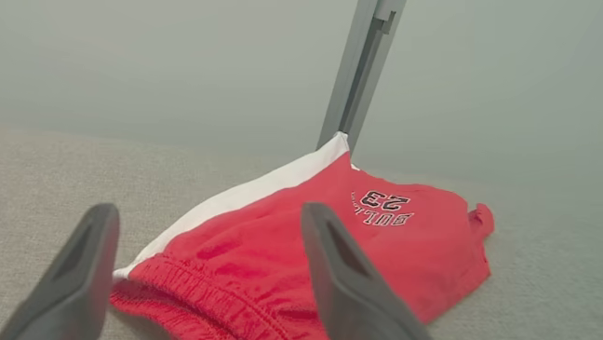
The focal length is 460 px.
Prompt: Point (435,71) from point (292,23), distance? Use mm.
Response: about 248mm

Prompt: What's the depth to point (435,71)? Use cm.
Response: about 78.4cm

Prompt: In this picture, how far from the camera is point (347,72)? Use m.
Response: about 0.755m

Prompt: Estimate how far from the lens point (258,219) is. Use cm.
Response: about 27.9cm

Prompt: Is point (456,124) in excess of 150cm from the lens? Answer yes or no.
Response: no

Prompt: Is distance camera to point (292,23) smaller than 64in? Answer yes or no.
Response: yes

